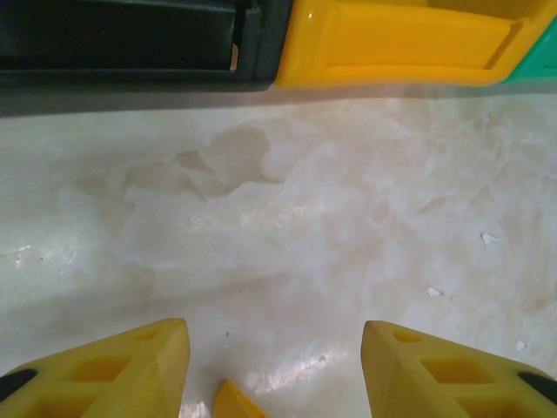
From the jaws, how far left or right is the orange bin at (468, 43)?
Right: 7.9 centimeters
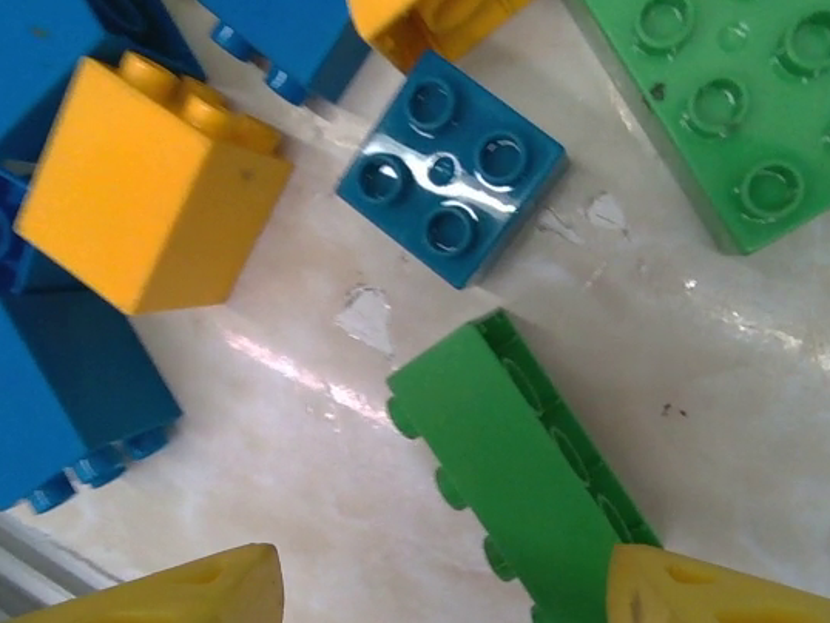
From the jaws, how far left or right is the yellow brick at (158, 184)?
Left: 5.3 centimeters
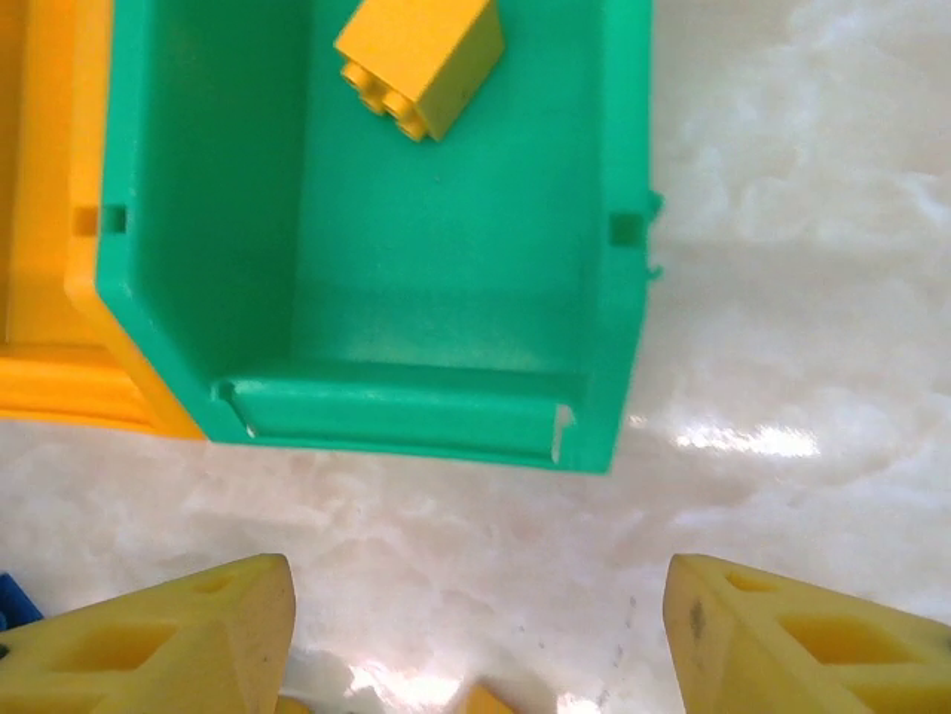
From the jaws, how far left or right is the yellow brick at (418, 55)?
Left: 1.7 centimeters
